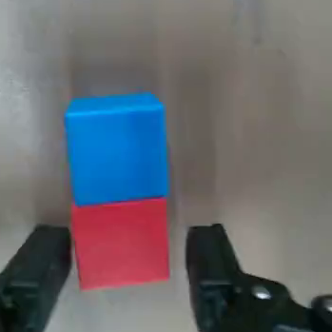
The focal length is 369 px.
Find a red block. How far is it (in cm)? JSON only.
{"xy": [122, 243], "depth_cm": 13.7}
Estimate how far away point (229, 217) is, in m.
0.18
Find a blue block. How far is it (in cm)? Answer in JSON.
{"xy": [116, 146], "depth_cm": 12.8}
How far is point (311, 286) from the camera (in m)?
0.19
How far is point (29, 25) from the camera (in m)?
0.15
